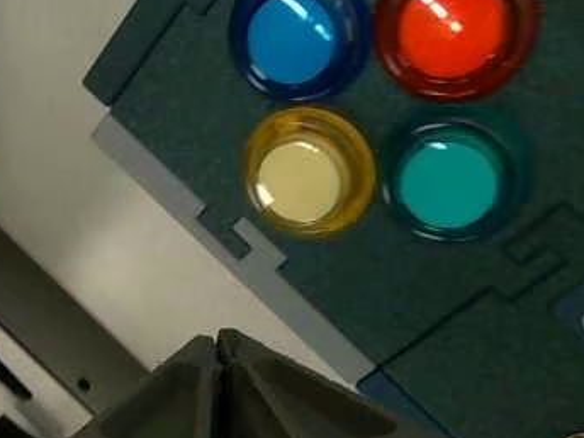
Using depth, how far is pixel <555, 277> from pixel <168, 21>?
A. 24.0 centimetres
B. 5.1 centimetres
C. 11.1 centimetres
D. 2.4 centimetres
C
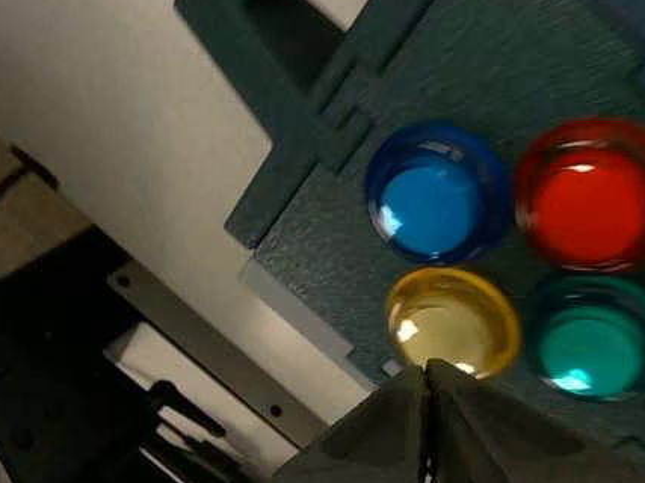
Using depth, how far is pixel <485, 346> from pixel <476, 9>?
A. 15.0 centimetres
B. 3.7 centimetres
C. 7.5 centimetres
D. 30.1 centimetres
C
